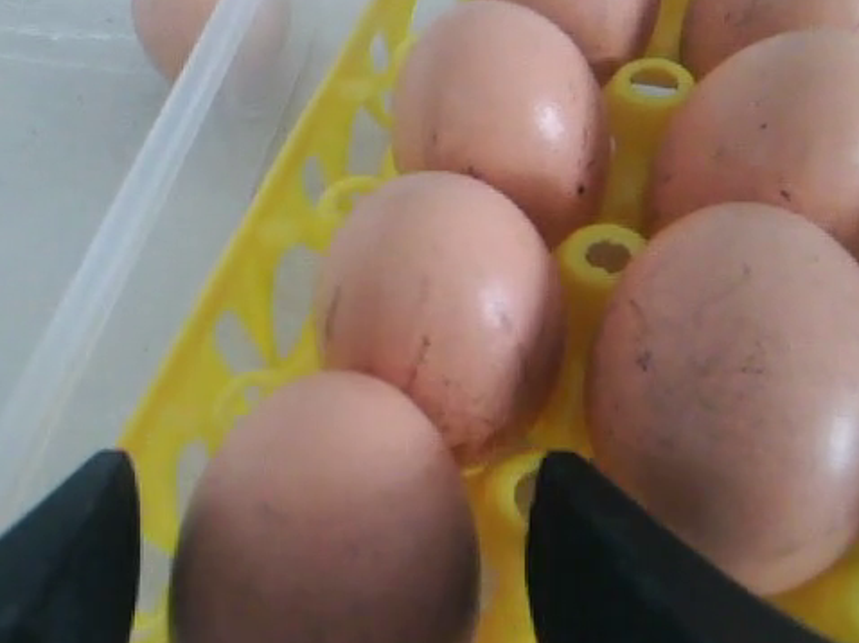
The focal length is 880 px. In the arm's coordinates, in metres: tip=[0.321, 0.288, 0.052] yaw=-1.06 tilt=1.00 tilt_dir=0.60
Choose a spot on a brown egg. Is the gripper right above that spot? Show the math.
Brown egg: at (327, 575)
Where the gripper would land: (338, 512)
Offset right in the picture ≈ 0.001 m
Offset up in the picture ≈ -0.013 m
Picture right, in the arm's axes = (cos(yaw), sin(yaw)) = (cos(-1.06), sin(-1.06)) = (0.489, -0.872)
Picture up, in the arm's axes = (-sin(yaw), cos(yaw)) = (0.872, 0.489)
Move = offset right × picture right + offset up × picture up = 0.001 × (0.489, -0.872) + (-0.013) × (0.872, 0.489) = (-0.011, -0.007) m
Target = tip + move = (0.321, 0.288) + (-0.011, -0.007) = (0.310, 0.281) m
Length of the move = √((-0.011)² + (-0.007)²) = 0.013 m
Lined up (within 0.02 m)? 0.013 < 0.02, so yes
